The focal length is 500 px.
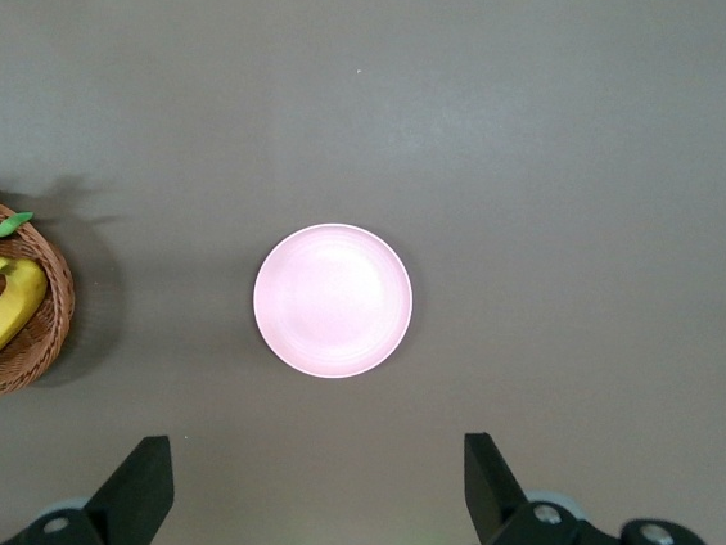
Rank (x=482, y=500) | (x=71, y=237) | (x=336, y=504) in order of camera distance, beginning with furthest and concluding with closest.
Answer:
(x=336, y=504)
(x=71, y=237)
(x=482, y=500)

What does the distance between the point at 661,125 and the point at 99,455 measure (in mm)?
849

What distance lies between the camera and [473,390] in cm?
66.9

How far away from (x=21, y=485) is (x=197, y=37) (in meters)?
0.64

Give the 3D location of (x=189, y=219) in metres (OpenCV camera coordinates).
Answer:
(-0.218, -0.067, 0.619)

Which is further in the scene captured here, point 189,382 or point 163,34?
point 189,382

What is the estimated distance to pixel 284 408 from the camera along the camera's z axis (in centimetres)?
66.6

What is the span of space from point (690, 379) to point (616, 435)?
12.3 cm

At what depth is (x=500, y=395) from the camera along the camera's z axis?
2.204ft

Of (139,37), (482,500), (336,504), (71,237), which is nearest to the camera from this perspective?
(482,500)

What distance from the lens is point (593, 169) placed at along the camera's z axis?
623 mm

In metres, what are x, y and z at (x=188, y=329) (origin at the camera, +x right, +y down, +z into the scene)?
(-0.228, 0.074, 0.643)

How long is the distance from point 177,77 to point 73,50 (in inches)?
5.06

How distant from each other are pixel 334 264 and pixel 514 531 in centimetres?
53.2

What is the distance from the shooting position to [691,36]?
599mm

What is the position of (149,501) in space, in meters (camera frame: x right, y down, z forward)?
(-0.057, 0.062, 0.133)

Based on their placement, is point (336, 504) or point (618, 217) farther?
point (336, 504)

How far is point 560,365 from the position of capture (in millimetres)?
667

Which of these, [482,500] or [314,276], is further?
[314,276]

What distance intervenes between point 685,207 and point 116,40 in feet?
2.41

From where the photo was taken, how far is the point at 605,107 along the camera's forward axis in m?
0.61

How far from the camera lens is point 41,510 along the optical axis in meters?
0.68

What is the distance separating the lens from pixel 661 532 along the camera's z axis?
96 mm
